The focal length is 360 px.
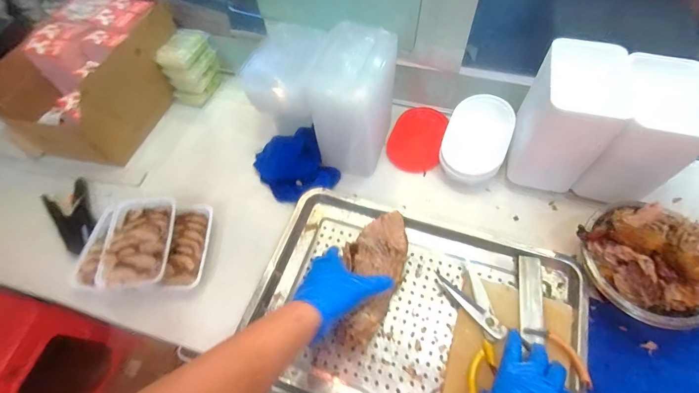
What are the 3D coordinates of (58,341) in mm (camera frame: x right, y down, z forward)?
(-798, 399, 980)

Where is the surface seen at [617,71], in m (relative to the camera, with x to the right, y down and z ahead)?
(0.416, -0.194, 0.555)

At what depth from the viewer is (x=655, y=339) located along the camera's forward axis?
1.789ft

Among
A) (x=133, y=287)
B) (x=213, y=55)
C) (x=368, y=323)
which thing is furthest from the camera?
(x=213, y=55)

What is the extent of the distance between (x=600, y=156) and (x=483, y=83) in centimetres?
29.0

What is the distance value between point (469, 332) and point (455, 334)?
0.021 metres

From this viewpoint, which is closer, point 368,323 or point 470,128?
point 368,323

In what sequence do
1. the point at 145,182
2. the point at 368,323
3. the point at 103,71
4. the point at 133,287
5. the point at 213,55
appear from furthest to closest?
the point at 213,55, the point at 145,182, the point at 103,71, the point at 133,287, the point at 368,323

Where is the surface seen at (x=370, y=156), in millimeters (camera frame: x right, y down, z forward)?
(42, -82, 730)

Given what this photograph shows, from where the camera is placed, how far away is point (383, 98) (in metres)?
0.681

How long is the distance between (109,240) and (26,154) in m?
0.395

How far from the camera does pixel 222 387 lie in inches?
13.03

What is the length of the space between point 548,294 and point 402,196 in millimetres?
297

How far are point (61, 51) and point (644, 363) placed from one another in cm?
115.1

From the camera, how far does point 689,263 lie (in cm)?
47.5

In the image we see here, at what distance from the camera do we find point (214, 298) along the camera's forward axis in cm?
61.6

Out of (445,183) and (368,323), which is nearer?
(368,323)

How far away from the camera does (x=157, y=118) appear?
82.0 centimetres

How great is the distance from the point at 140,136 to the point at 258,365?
654 mm

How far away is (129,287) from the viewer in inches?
23.25

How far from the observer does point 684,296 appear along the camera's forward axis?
0.493 metres

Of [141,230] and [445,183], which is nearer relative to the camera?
[141,230]

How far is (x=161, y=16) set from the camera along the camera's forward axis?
2.495 feet
